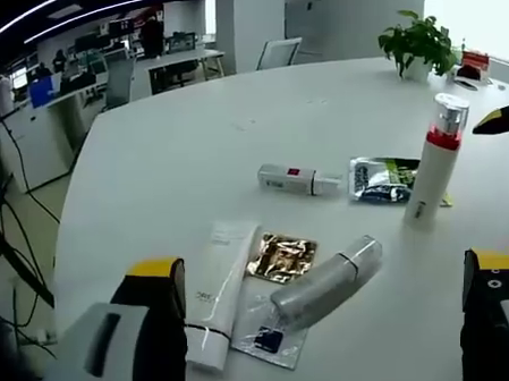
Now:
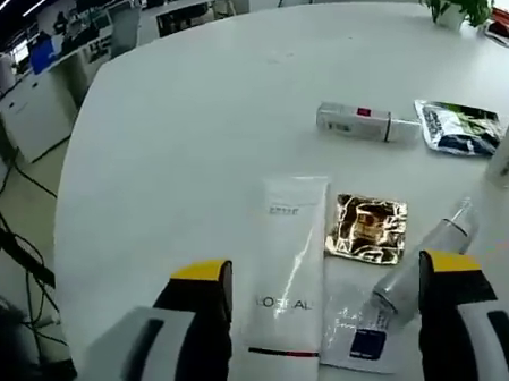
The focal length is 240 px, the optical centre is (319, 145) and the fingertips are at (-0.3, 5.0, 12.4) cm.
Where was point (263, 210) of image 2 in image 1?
[208, 242]
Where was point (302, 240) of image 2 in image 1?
[230, 263]
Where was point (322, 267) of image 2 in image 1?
[241, 282]
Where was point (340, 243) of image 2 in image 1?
[259, 267]
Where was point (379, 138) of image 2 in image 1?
[307, 193]
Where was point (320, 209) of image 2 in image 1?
[246, 242]
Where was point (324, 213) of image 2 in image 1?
[249, 245]
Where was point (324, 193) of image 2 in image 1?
[253, 231]
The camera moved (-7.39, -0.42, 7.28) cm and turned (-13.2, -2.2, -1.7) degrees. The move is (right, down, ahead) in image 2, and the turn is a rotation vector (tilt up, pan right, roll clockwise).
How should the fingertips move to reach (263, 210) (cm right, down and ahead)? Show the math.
Same point in image 1: (208, 242)
Lens distortion: too large to triangulate
Estimated depth ≈ 19.0 cm
Right of the camera ≈ -4.6 cm
Down from the camera ≈ 5.4 cm
Offset = (right, down, depth) - fingertips = (-4.6, 5.4, 19.0) - (-0.3, 5.0, 12.4) = (-4.3, 0.4, 6.6) cm
Between the fingers? no
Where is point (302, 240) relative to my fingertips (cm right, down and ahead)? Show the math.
Same point in image 1: (230, 263)
Lens distortion: too large to triangulate
Estimated depth ≈ 16.1 cm
Right of the camera ≈ -1.2 cm
Down from the camera ≈ 6.7 cm
Offset = (right, down, depth) - fingertips = (-1.2, 6.7, 16.1) - (-0.3, 5.0, 12.4) = (-0.9, 1.7, 3.7) cm
Between the fingers? no
